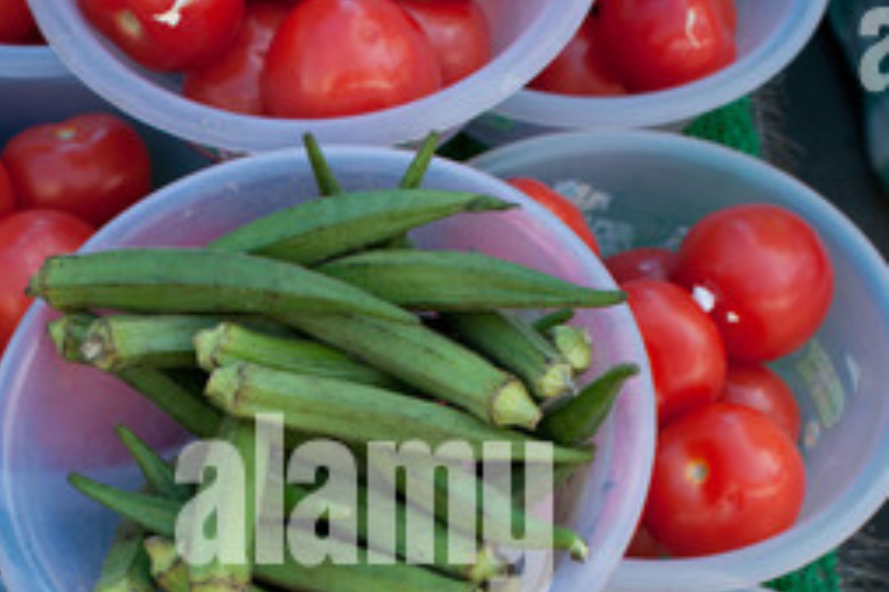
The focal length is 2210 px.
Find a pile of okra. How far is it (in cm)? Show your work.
Position in the image: (344, 383)
Edge pixels: (71, 481), (631, 369)
Apparent size = √((631 − 71)² + (481 − 369)²) = 571 px
True size ≈ 19.2 cm
Distance = focal length × true size / apparent size = 2210 × 19.2 / 571 = 74.3 cm
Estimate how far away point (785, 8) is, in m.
0.932
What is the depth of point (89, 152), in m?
0.865
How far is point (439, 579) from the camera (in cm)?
72.8
